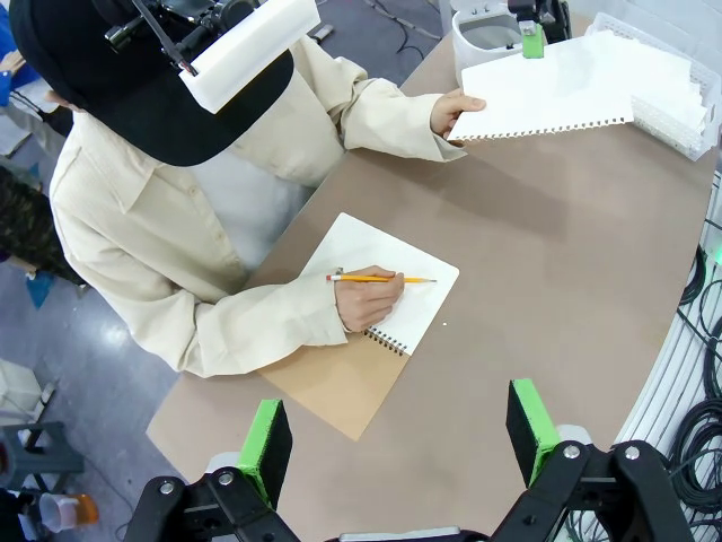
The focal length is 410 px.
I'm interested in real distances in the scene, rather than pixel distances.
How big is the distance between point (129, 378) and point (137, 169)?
1500 mm

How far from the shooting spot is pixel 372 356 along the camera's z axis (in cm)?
56.3

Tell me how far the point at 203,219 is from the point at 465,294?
0.383 m

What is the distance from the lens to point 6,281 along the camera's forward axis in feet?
6.675

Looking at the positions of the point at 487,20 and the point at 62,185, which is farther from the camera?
the point at 487,20

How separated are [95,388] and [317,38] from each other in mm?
2156

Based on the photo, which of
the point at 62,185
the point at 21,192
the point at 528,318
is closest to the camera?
the point at 62,185

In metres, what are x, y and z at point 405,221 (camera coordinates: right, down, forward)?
(0.069, -0.083, 0.613)

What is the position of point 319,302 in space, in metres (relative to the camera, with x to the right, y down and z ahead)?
(-0.052, 0.033, 0.527)

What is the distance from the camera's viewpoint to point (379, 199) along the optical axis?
2.083ft

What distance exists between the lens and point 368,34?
77.67 inches

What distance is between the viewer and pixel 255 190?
1.990 ft

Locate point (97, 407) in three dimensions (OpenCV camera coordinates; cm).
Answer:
(-123.8, 61.5, 158.2)

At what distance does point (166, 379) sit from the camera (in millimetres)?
1545

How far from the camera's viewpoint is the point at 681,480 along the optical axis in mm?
489

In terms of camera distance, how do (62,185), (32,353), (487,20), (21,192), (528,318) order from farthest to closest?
1. (32,353)
2. (21,192)
3. (487,20)
4. (528,318)
5. (62,185)

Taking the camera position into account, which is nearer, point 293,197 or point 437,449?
point 437,449

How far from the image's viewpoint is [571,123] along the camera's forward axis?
36.4 cm

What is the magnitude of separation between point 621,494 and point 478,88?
48.2 centimetres

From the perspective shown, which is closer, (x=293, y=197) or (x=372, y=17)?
(x=293, y=197)

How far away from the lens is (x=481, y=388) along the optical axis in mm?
518

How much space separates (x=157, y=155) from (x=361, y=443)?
0.451m

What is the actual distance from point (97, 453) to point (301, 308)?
1712 mm
